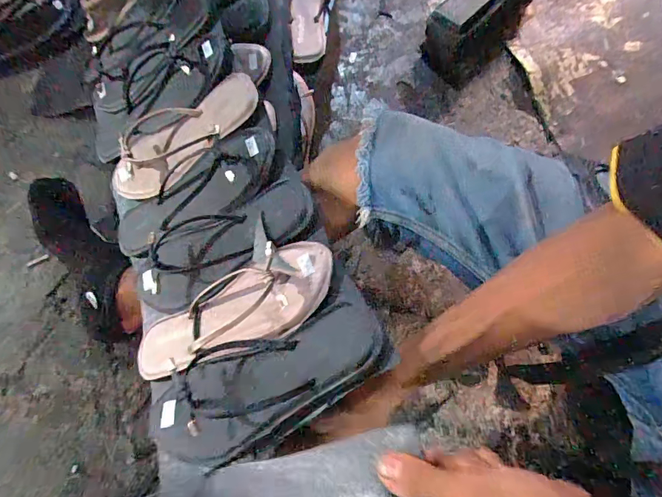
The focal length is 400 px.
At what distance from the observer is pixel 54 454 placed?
540mm

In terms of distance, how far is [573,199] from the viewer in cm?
39.2

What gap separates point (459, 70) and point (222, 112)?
40.2cm

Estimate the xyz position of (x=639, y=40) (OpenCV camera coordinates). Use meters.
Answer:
(0.512, -0.345, 0.670)

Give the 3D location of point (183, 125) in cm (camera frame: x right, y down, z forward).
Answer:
(-19.6, -16.3, 53.6)

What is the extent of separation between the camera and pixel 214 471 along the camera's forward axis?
14.55 inches

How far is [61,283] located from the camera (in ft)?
1.93

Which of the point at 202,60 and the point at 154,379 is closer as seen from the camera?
the point at 154,379

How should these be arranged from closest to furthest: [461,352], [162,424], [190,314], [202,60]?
[461,352], [162,424], [190,314], [202,60]

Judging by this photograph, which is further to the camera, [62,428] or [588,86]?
[588,86]

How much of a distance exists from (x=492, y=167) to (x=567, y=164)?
81mm

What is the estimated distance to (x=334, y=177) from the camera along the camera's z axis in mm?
457

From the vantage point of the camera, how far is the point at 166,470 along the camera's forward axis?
39.3 centimetres

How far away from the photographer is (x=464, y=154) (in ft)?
1.35

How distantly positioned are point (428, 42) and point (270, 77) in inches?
10.63

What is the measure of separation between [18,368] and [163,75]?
1.482 feet

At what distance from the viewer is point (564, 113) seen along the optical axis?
657 mm

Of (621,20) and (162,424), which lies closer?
(162,424)

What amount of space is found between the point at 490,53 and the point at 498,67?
0.03 metres

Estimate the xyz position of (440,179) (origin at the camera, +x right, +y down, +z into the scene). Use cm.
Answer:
(11.1, -6.9, 40.8)

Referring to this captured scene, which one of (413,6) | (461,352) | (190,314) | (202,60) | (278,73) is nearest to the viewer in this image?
(461,352)

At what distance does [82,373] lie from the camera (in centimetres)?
56.8

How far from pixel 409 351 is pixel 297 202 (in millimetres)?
207
